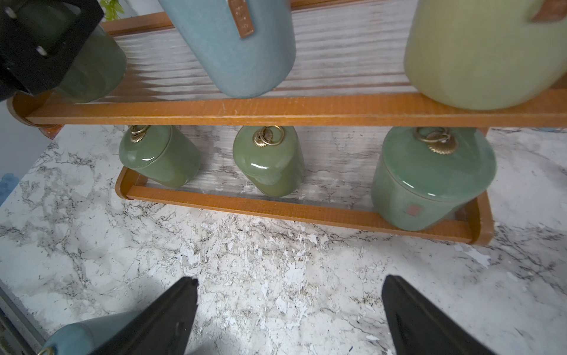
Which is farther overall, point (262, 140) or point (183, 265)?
point (183, 265)

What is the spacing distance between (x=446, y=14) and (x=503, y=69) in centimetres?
3.6

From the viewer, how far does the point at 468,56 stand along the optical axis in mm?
95

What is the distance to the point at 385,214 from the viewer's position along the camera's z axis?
214 mm

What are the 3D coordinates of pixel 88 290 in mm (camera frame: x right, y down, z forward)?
(-298, 161, 299)

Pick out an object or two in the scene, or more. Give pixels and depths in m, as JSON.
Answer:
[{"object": "green canister", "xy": [91, 70], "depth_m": 0.183}]

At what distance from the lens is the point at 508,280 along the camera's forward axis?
0.669 ft

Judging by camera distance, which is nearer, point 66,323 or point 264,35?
point 264,35

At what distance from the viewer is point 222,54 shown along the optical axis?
126 mm

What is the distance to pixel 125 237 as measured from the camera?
0.32 metres

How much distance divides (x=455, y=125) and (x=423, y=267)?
17.1cm

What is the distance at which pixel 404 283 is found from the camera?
0.09 meters

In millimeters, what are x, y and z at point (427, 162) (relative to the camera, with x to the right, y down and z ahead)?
(110, -10, 153)

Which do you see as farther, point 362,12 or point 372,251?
point 372,251

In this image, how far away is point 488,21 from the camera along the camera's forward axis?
8.2 cm

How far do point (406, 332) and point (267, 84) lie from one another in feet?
0.51

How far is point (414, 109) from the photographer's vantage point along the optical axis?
12.2 centimetres

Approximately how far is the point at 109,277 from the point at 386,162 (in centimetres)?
40.6
